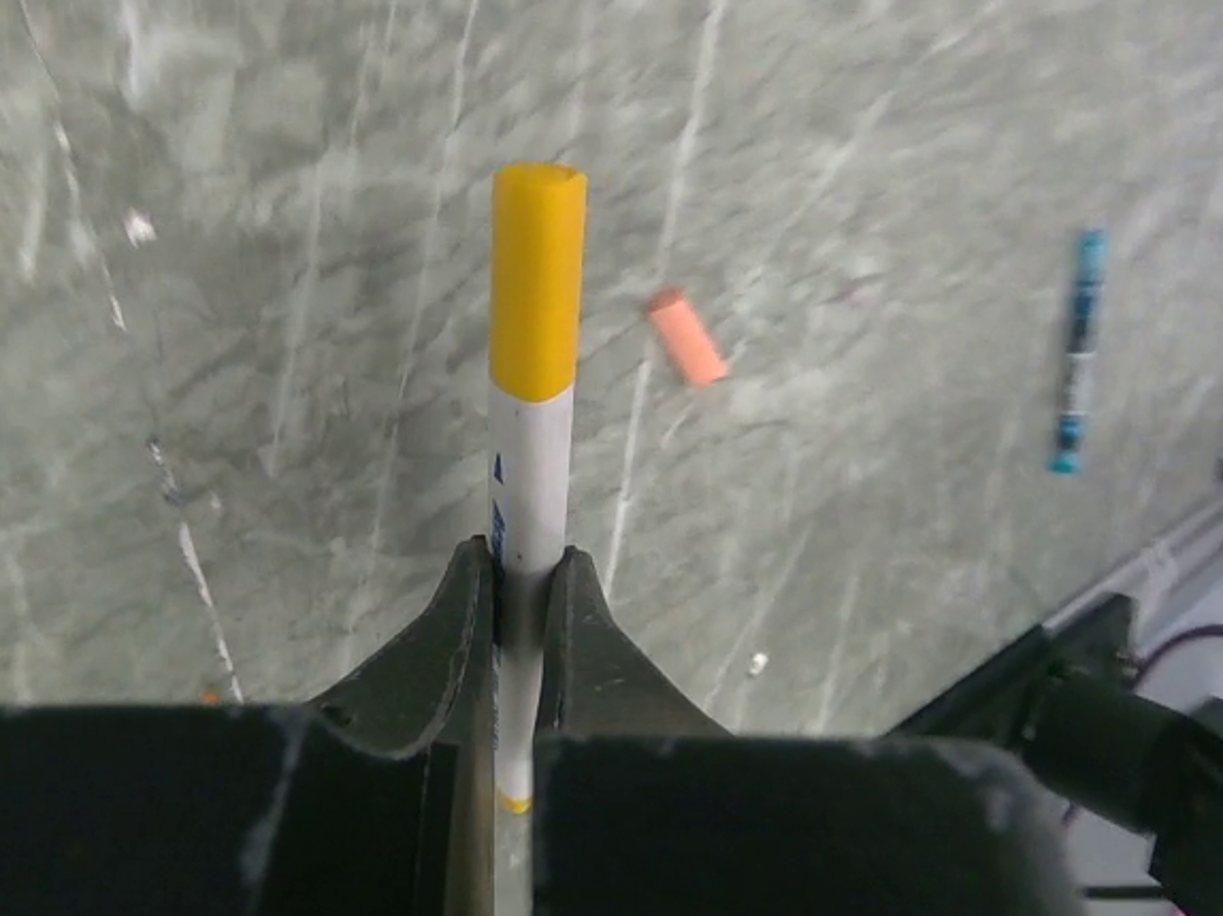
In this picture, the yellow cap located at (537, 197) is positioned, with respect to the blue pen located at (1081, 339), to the left.
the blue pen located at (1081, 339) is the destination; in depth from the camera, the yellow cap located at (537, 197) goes farther
